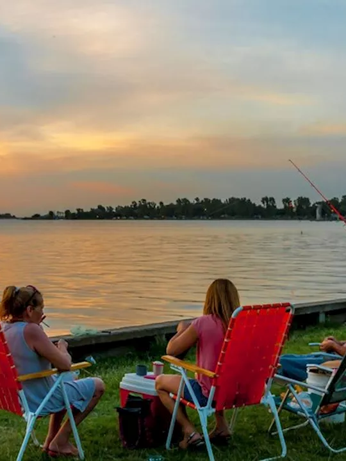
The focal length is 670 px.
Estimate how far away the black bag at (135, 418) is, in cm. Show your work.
Edges: (132, 395), (136, 449)
Actual size ≈ 37.5 cm
Size in pixels = √((136 - 132)² + (449 - 395)²) = 54 px
Distance = focal length · actual size / size in pixels = 670 · 37.5 / 54 = 465.3 cm
